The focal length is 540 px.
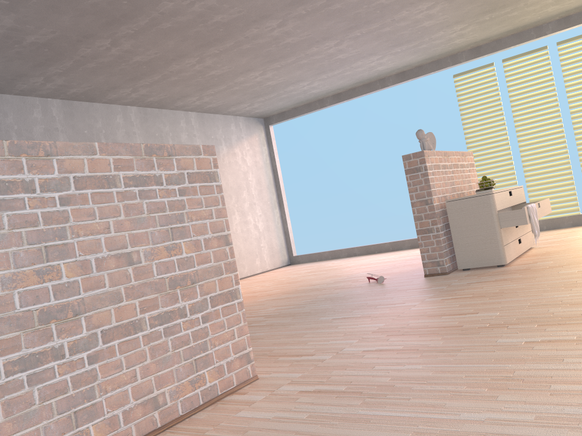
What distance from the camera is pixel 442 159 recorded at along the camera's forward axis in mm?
4871

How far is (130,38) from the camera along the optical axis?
4656 mm

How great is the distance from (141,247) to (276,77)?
5061mm

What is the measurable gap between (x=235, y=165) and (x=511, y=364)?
21.7 ft

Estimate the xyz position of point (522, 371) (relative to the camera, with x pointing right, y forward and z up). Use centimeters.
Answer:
(80, 187, -53)

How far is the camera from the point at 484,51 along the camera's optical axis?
6.92 meters

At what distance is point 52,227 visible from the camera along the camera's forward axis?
1736 millimetres

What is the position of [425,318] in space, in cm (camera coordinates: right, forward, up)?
(74, 301, -56)

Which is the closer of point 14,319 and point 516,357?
point 14,319

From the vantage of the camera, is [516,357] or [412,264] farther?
[412,264]

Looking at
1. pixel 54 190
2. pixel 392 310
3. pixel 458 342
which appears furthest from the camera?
pixel 392 310

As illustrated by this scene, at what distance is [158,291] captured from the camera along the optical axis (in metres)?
2.04

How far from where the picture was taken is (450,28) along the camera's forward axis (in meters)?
5.99

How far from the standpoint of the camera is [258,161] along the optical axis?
28.6 ft

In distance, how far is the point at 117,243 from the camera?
192 centimetres

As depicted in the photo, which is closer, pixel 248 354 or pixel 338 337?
pixel 248 354

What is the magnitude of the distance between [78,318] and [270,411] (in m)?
0.74

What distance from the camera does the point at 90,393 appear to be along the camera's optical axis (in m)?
1.75

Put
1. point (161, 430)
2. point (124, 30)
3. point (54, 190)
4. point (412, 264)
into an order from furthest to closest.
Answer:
point (412, 264), point (124, 30), point (161, 430), point (54, 190)

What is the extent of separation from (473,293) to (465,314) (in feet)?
1.98

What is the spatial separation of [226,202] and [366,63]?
9.17 ft

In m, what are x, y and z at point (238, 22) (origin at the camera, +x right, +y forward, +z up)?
(-0.46, 4.74, 1.71)

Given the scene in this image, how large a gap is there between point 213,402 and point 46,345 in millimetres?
754
